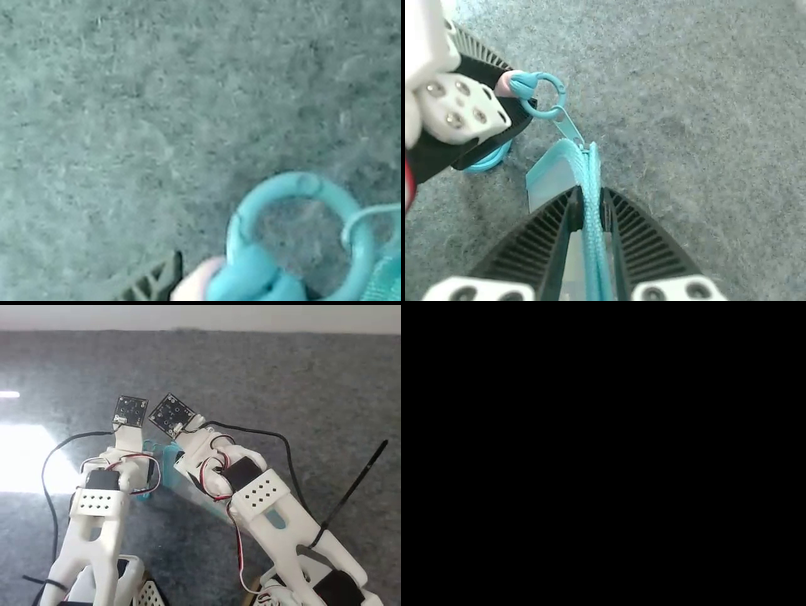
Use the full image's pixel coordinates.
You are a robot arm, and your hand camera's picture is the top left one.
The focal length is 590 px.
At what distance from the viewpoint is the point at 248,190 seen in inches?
7.35

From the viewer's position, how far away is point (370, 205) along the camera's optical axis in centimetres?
17.9

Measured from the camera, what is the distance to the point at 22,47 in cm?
20.9

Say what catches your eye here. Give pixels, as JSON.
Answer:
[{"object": "teal ring", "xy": [297, 246]}]

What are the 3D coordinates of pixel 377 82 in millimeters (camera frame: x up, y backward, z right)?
(22, -189, 57)

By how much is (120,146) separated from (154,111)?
0.016 m

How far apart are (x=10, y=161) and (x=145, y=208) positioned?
0.047 m

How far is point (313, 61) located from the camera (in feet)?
0.636

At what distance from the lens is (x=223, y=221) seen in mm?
186

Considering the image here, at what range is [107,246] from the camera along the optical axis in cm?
19.0

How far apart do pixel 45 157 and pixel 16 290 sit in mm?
43

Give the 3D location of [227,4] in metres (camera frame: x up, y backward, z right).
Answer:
(0.048, -0.203, 0.009)

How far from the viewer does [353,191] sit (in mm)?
182

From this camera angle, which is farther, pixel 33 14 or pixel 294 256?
pixel 33 14

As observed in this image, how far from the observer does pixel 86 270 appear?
18.9 cm

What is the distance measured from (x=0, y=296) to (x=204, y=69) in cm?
9.6
